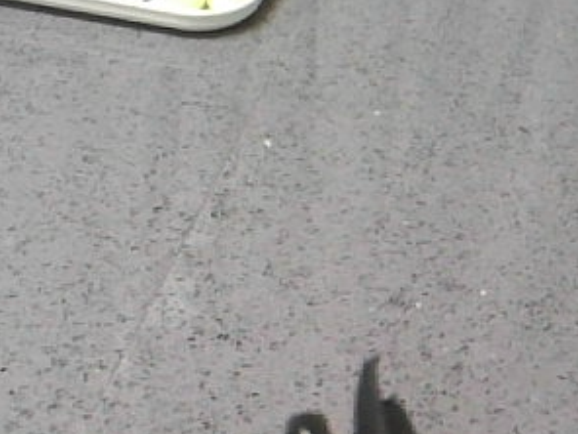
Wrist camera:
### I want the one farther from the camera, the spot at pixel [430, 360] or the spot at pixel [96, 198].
The farther one is the spot at pixel [96, 198].

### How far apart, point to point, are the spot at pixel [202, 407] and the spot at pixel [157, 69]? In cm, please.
approx 20.8 cm

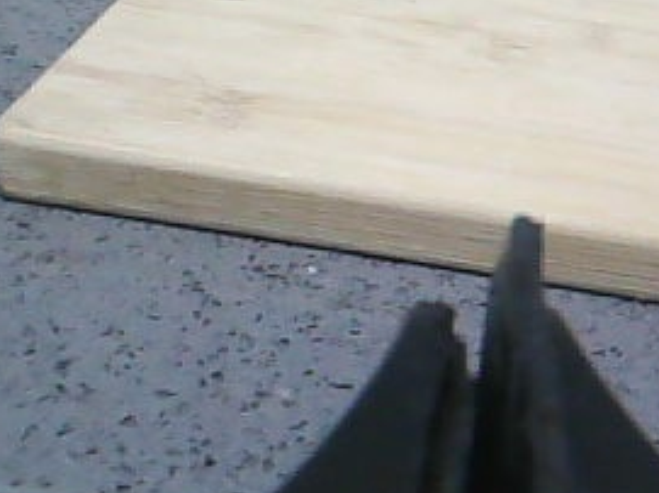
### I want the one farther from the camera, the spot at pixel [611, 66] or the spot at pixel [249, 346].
The farther one is the spot at pixel [611, 66].

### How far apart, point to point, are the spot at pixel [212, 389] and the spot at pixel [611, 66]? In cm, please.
approx 14.8 cm

